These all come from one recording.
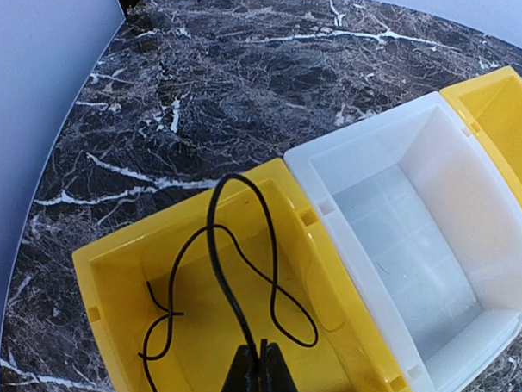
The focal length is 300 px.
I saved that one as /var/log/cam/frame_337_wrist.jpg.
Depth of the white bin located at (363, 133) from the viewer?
around 15.1 centimeters

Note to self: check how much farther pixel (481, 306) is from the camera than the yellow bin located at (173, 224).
around 4.3 centimeters

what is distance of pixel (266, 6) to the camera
around 32.8 centimeters

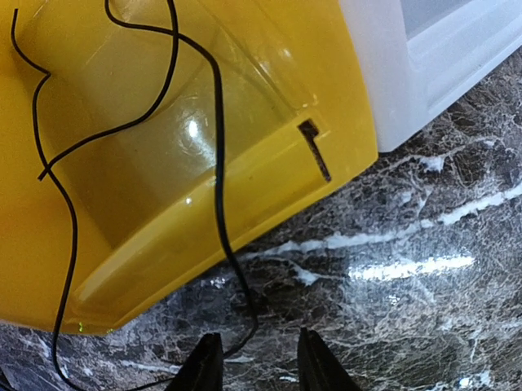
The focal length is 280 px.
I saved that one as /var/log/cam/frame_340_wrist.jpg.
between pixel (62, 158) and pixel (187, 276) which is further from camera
pixel (62, 158)

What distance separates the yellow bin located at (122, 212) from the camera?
around 11.4 centimeters

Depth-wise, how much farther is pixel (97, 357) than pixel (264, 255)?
around 2.6 centimeters

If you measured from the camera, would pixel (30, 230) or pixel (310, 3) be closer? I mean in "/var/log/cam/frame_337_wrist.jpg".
pixel (30, 230)

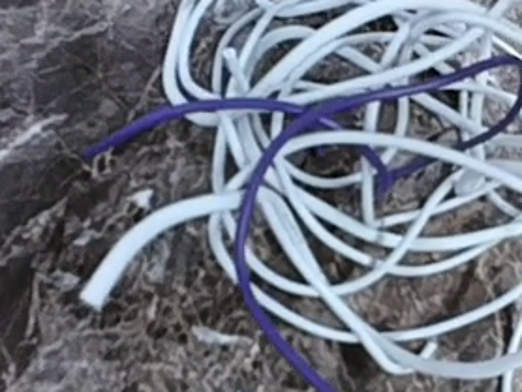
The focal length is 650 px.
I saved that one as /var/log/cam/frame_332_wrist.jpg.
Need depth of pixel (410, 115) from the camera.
around 14.5 centimeters

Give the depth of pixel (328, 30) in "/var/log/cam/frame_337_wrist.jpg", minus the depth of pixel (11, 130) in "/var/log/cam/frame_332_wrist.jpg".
17.4 centimeters

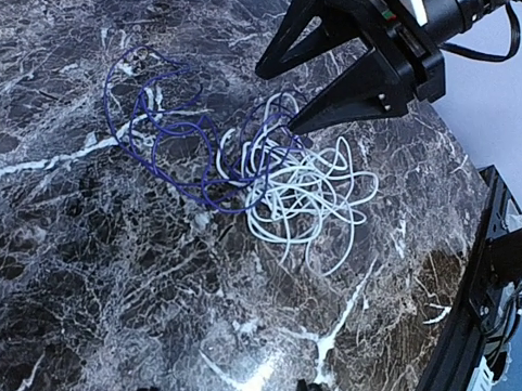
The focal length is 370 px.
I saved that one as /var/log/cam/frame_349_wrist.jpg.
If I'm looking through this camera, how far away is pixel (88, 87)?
around 25.0 centimeters

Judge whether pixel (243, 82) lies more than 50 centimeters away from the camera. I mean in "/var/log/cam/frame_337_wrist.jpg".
no

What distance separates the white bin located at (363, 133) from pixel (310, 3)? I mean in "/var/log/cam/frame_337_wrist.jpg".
around 28.5 centimeters

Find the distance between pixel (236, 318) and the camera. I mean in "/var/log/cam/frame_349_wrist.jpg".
around 23.9 centimeters

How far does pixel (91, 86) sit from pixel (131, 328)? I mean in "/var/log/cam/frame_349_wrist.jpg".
around 17.8 centimeters

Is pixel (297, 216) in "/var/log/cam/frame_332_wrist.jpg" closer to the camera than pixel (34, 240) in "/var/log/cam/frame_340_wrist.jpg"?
no

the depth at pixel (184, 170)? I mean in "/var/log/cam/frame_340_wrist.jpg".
around 10.8 centimeters

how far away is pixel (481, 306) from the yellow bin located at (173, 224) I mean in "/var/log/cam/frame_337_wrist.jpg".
around 23.3 centimeters

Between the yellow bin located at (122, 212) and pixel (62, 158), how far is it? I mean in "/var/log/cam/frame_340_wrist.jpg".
around 4.3 centimeters

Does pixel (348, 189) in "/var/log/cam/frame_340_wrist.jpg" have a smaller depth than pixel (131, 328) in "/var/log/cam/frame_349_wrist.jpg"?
yes

